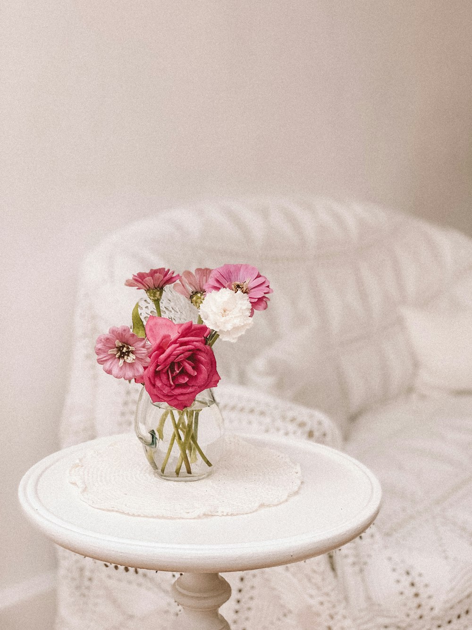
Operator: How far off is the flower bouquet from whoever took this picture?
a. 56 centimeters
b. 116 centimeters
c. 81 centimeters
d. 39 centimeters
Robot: b
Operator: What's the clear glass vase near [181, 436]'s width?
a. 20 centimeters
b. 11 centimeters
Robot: b
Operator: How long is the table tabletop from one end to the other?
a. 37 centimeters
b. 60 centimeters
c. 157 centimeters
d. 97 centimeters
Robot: a
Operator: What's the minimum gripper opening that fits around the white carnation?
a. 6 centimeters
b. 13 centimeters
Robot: a
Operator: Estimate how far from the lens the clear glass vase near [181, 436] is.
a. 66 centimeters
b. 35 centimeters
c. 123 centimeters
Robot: c
